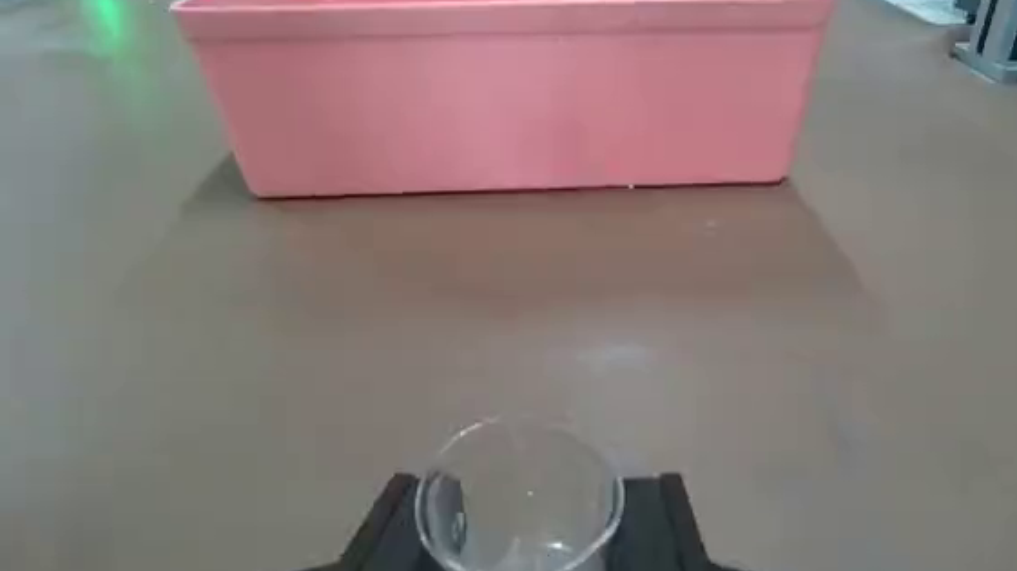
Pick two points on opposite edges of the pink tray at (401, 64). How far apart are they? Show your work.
Physical size ≈ 30.0 cm
Edge pixels: (204, 71), (818, 52)
Apparent size = √((818 − 204)² + (71 − 52)²) = 614 px
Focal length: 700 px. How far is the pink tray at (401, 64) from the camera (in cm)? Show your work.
Distance from the camera = focal length × physical size ÷ apparent size = 700 × 30.0 ÷ 614 = 34.2 cm
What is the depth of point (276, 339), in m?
0.280
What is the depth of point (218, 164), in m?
0.428
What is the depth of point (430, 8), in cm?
32.2
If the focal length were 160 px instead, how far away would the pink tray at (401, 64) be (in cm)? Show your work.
Distance from the camera = focal length × physical size ÷ apparent size = 160 × 30.0 ÷ 614 = 7.8 cm
